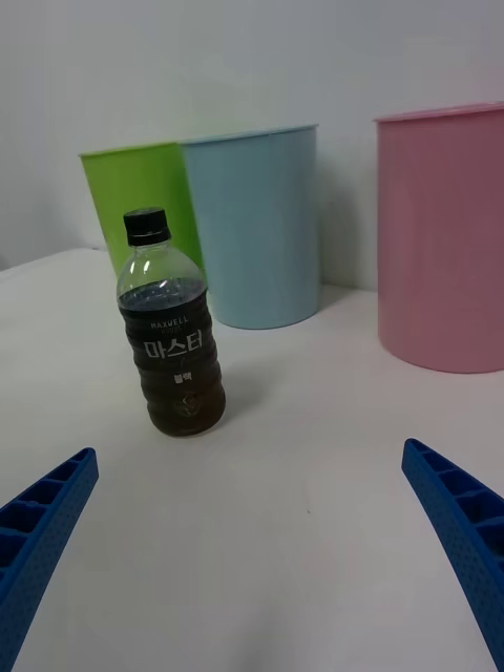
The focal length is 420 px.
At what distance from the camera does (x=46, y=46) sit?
793 millimetres

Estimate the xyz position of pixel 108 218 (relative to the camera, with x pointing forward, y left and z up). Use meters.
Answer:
(0.576, 0.195, 0.169)

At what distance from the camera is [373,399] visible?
1.197 ft

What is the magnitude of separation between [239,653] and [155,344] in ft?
0.63

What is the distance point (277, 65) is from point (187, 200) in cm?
20.8

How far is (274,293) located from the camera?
493 mm

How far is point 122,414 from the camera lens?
1.277ft

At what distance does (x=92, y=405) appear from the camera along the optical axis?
0.41 m

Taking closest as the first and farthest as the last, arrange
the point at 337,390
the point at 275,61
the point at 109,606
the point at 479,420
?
1. the point at 109,606
2. the point at 479,420
3. the point at 337,390
4. the point at 275,61

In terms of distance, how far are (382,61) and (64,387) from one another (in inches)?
19.82

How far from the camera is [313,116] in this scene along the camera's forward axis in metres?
0.53

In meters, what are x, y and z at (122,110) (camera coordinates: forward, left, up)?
(0.740, 0.227, 0.414)

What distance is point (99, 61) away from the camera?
0.72 m

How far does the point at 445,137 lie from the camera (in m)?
0.30

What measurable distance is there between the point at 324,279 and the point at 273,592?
1.566 ft

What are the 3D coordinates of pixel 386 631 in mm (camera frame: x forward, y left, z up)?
(201, -69, -144)

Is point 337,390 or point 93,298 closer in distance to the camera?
point 337,390

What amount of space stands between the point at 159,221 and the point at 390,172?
20.3 cm

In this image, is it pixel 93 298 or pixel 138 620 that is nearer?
pixel 138 620

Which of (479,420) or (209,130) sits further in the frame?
(209,130)

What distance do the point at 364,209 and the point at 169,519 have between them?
0.45 meters

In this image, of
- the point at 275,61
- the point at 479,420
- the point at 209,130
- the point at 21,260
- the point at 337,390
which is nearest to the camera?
the point at 479,420

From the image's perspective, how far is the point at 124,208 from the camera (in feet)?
1.83
